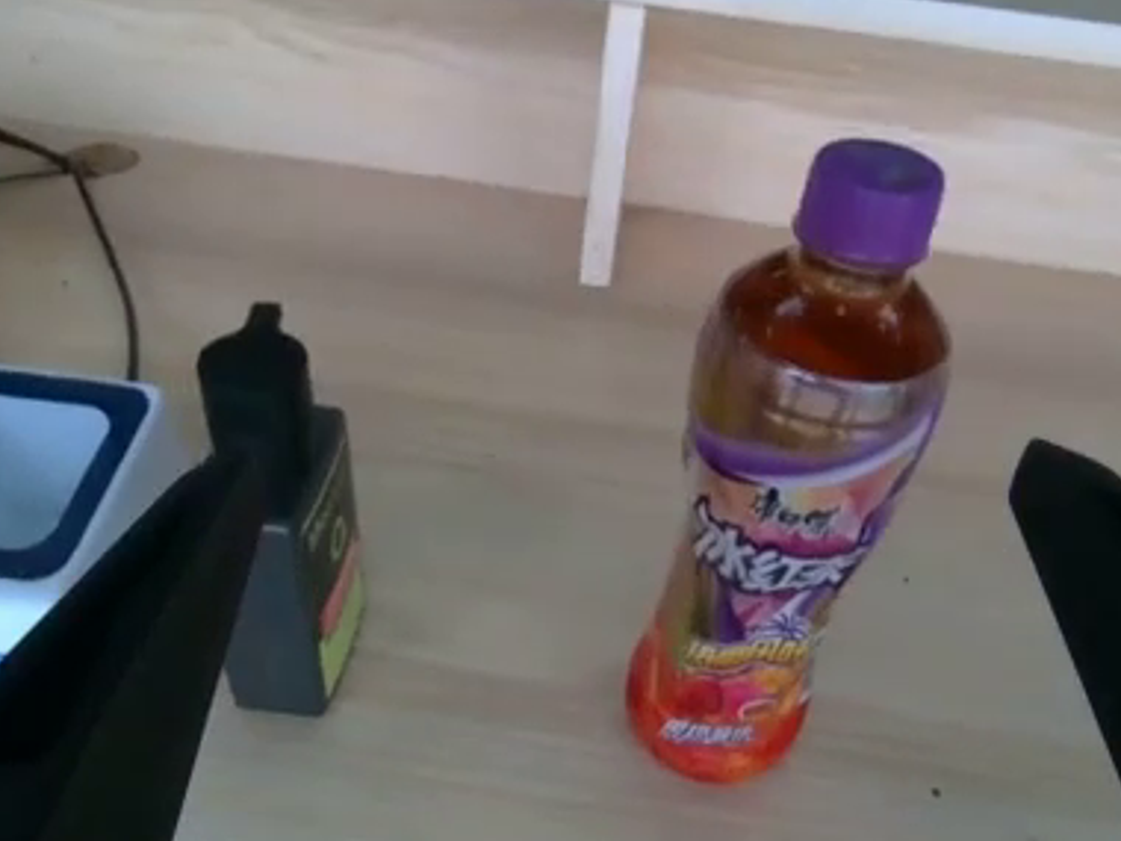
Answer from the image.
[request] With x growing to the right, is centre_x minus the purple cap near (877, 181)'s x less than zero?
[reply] Yes.
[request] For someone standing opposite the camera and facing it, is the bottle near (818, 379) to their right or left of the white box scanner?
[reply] Left.
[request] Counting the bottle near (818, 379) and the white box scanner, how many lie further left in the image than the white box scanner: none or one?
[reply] None.
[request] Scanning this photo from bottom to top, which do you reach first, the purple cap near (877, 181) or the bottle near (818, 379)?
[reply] The bottle.
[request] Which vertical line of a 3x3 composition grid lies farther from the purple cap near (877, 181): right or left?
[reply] Left.
